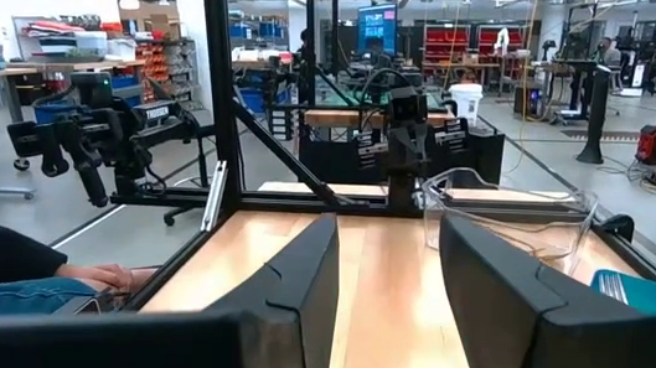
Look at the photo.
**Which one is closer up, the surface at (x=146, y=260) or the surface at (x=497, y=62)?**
surface at (x=146, y=260)

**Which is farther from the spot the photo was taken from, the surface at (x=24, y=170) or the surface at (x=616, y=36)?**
surface at (x=616, y=36)

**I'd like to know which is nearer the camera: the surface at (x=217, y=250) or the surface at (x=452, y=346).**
surface at (x=452, y=346)

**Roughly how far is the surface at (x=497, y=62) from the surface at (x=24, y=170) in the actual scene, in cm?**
541

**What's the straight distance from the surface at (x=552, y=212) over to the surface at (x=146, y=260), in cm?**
216

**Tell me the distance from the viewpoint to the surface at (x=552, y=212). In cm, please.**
78

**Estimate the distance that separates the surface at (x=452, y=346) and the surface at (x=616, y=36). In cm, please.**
596

